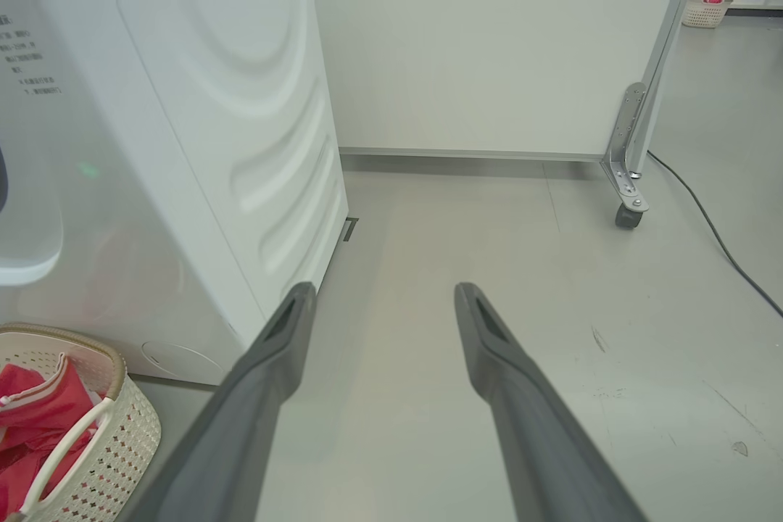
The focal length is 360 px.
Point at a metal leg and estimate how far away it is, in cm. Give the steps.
Pixel: (634, 205)
Endpoints: (623, 96), (625, 227)
Size in the image = √((625 - 623)² + (227 - 96)²) = 131 px
Real size ≈ 28.1 cm
Distance from the camera = focal length · real size / size in the image = 360 · 28.1 / 131 = 77.2 cm
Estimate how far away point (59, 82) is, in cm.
22.3
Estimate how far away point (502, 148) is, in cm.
86.9
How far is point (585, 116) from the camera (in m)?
0.779
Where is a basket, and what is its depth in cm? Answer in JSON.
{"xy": [89, 495], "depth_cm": 38.7}
